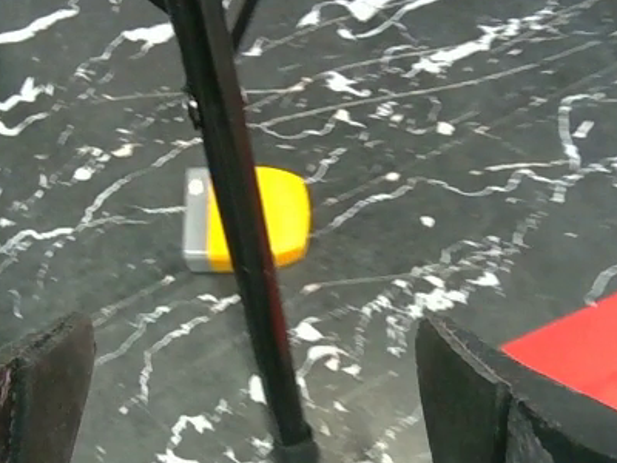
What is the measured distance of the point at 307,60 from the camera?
0.337 meters

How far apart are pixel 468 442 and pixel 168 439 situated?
0.189 metres

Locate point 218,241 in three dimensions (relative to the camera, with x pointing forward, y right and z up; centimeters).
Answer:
(27.9, -3.8, -0.4)

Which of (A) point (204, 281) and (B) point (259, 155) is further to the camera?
(B) point (259, 155)

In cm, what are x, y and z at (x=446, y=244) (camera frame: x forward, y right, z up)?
(30.0, 6.1, -0.6)

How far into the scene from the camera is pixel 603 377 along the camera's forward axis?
277 mm

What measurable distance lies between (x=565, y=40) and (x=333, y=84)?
0.387ft

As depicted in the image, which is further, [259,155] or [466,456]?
[259,155]

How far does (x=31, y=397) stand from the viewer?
0.360 feet

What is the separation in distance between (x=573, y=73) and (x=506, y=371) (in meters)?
0.265

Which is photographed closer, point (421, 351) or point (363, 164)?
point (421, 351)

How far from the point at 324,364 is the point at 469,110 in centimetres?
14.1

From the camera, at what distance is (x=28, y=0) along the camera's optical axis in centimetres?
35.3

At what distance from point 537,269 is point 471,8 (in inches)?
5.57

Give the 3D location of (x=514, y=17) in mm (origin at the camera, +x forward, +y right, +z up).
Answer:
(345, 104, 108)

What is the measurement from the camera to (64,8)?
1.151ft

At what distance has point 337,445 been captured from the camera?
26.9 cm

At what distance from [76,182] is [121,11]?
0.099 metres

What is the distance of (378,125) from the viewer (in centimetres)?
32.3

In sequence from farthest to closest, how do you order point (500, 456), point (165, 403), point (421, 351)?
point (165, 403) > point (421, 351) > point (500, 456)

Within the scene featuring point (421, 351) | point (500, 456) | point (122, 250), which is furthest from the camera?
point (122, 250)

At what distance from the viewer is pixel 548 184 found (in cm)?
31.0

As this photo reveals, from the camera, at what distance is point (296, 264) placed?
0.975 ft
